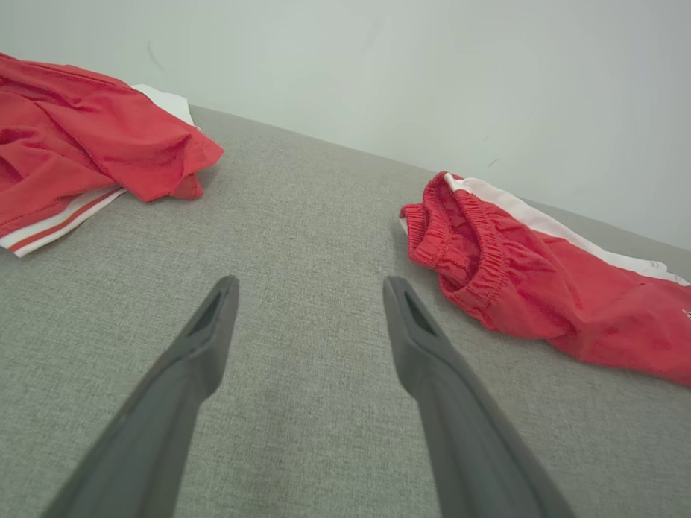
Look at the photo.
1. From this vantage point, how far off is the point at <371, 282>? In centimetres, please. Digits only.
24.6
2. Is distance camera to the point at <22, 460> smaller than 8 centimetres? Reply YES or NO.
NO
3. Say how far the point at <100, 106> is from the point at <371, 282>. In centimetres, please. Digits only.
24.8
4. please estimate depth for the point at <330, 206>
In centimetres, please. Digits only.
30.3
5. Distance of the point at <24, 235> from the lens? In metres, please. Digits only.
0.179
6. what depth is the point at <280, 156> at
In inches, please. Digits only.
14.1
